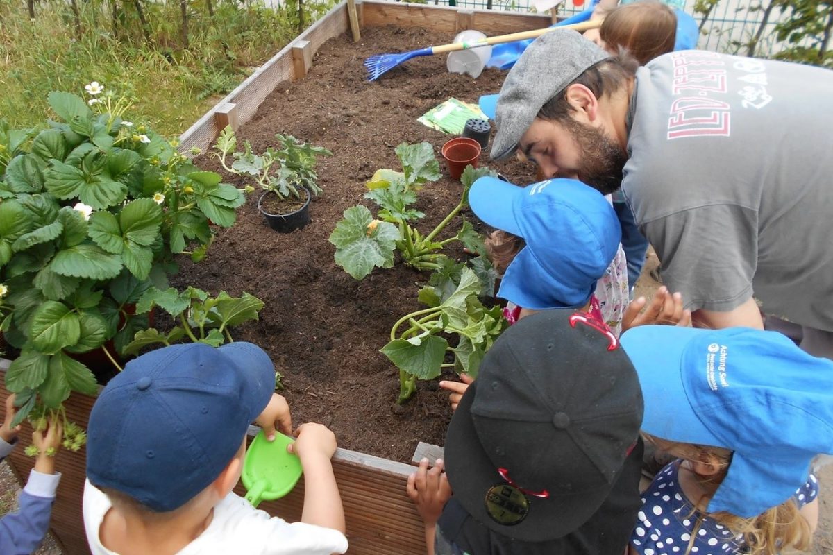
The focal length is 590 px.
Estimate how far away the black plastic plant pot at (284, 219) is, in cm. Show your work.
Edges: (258, 210), (309, 210)
Real span ≈ 22.7 cm
Span in pixels = 309 - 258 = 51 px
Depth = focal length · real span / span in pixels = 590 · 22.7 / 51 = 262.6 cm
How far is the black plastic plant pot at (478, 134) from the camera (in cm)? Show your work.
Edges: (488, 120), (481, 147)
Real span ≈ 14.8 cm
Span in pixels = √((488 - 481)² + (147 - 120)²) = 28 px
Depth = focal length · real span / span in pixels = 590 · 14.8 / 28 = 311.9 cm
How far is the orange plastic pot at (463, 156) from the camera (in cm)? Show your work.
Edges: (458, 137), (458, 180)
Real span ≈ 21.5 cm
Span in pixels = 180 - 137 = 43 px
Depth = focal length · real span / span in pixels = 590 · 21.5 / 43 = 295.0 cm
